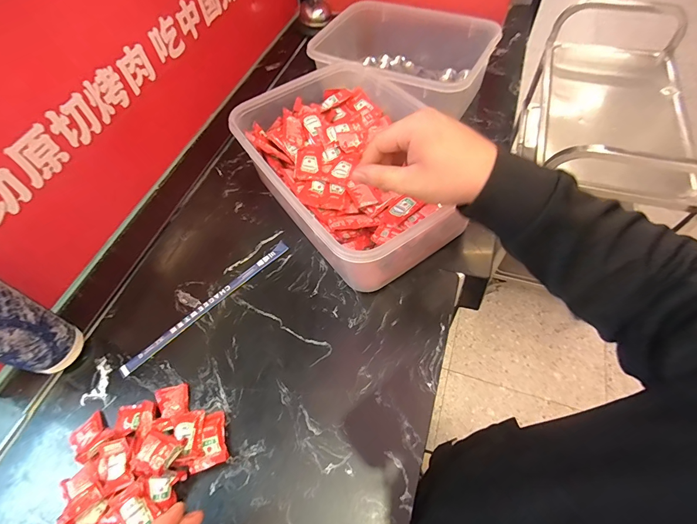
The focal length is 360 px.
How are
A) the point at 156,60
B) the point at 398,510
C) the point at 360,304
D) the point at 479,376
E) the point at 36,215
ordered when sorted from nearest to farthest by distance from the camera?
the point at 398,510, the point at 360,304, the point at 156,60, the point at 36,215, the point at 479,376

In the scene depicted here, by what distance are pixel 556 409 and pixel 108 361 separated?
157.5 centimetres

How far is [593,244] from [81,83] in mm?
611

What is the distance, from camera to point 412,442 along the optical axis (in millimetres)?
384

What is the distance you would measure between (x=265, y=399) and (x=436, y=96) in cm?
51.8

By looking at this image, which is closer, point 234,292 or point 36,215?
point 234,292

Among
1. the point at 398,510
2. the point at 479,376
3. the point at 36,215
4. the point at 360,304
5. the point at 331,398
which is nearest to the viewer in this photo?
the point at 398,510

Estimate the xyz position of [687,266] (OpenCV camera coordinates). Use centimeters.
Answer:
(28.3, 0.4, 29.8)

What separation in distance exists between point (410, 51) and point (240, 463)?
794 millimetres

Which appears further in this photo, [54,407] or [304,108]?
[304,108]

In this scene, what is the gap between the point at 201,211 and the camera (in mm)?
580

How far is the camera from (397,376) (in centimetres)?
42.2

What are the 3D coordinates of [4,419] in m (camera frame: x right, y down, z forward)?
(-0.408, 0.186, 0.424)

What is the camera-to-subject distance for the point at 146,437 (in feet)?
1.262

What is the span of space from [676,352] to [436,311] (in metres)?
0.241

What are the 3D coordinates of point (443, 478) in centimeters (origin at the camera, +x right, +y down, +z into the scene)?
(10.4, 23.8, 39.4)

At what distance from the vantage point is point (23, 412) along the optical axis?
42.8cm

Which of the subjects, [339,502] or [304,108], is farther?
[304,108]

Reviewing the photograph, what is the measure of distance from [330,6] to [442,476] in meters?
1.018

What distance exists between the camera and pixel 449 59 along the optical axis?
2.413 ft

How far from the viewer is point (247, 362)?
44.7cm

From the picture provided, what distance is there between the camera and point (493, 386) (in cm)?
150.1

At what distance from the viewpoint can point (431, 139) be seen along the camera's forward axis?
1.034ft
